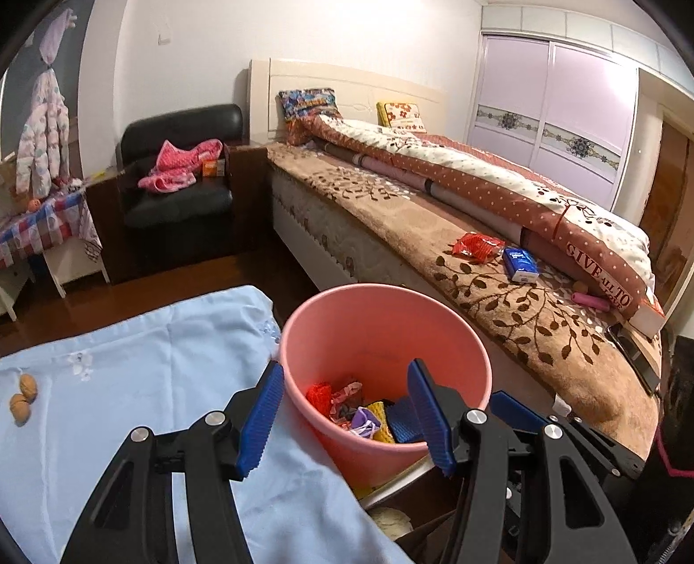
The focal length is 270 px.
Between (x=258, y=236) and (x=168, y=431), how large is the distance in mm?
1251

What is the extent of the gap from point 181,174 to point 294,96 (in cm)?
87.3

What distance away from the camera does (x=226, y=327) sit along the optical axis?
0.30 metres

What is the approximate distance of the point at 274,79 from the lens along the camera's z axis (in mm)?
1392

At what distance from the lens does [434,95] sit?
6.671 feet

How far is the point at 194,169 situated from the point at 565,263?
1.64 m

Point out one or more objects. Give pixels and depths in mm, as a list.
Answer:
- bed (394, 209): 675 mm
- red wrapper (476, 246): 481 mm
- pink bucket (350, 306): 358 mm

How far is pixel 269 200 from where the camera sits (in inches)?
50.47

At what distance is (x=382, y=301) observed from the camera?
1.202 ft

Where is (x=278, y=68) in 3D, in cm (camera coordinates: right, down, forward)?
(-45.1, -142.6, 135.9)

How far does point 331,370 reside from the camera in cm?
39.8

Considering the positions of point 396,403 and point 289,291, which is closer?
point 396,403

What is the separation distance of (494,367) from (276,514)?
0.40 m

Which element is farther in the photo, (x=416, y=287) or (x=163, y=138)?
(x=163, y=138)

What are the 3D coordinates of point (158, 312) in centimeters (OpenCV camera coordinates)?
(-24.7, 3.7, 29.7)

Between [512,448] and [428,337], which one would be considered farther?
[428,337]

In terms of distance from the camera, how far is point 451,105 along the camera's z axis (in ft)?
7.31

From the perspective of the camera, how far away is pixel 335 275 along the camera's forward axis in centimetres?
87.9
